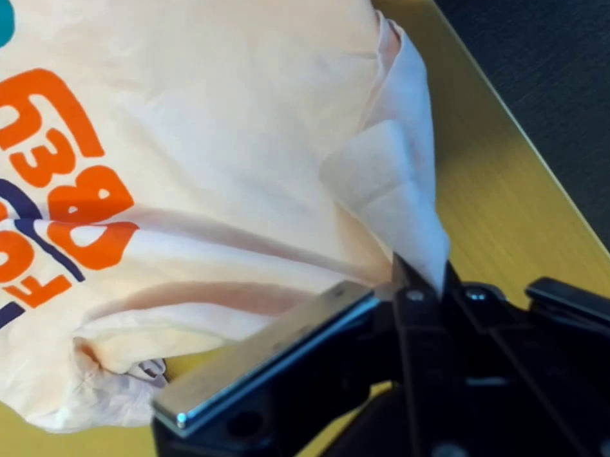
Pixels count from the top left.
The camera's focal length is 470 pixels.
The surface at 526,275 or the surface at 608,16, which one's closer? the surface at 526,275
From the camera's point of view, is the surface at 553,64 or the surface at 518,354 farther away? the surface at 553,64
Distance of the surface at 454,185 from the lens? about 261 mm
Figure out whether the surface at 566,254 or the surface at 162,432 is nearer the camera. the surface at 162,432
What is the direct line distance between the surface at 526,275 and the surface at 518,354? about 207 mm
